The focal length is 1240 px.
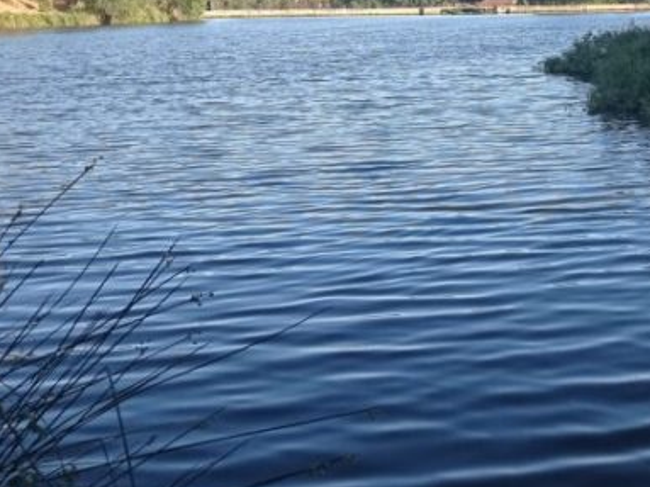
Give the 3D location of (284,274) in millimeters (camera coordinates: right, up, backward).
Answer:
(-377, -286, -12247)

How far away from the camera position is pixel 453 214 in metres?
15.4

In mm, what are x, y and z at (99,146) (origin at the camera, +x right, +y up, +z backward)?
(-4302, 1895, -24685)

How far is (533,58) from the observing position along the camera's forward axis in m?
58.4

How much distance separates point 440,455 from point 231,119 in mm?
23879

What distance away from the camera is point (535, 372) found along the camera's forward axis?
27.9 ft

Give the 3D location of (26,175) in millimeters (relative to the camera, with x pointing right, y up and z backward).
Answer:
(-4703, 1114, -20583)

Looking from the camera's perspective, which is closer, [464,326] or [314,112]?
[464,326]

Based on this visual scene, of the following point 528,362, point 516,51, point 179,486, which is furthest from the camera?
point 516,51

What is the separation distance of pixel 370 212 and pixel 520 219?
2.00 m

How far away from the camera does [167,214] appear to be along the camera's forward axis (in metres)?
16.2

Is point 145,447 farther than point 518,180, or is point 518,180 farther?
point 518,180

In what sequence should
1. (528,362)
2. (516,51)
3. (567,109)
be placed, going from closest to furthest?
(528,362) < (567,109) < (516,51)

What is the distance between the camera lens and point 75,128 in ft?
94.4

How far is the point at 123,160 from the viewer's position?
882 inches

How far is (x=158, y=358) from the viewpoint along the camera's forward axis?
29.5 feet

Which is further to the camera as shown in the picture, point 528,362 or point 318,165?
point 318,165

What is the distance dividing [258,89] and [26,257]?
28.4 meters

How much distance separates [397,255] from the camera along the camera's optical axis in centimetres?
1289

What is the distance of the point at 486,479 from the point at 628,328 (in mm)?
3408

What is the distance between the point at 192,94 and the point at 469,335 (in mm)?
31395

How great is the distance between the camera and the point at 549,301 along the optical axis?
10.6m

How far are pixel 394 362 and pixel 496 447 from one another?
6.39ft
